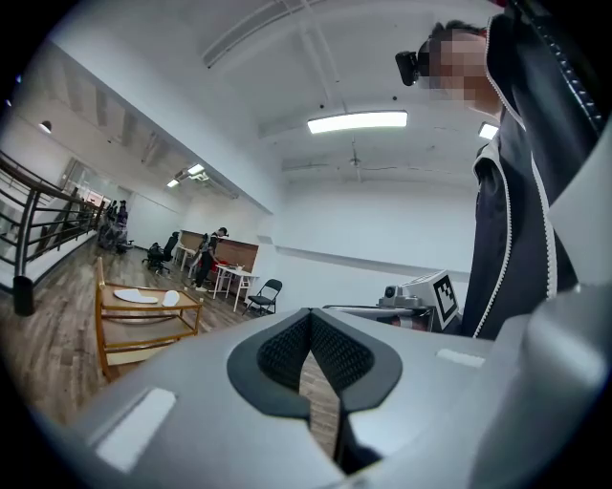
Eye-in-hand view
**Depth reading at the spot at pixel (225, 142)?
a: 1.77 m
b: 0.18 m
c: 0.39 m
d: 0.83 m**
a

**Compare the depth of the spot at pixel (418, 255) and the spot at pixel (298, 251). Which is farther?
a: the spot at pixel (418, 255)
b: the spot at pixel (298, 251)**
b

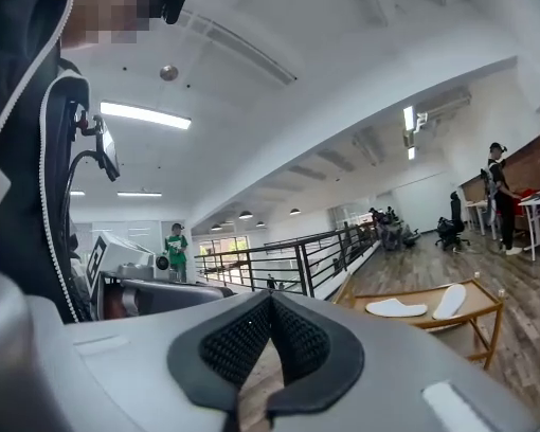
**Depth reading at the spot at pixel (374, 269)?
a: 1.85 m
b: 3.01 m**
b

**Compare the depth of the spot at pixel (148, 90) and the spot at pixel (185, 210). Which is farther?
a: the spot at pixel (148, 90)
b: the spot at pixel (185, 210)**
b

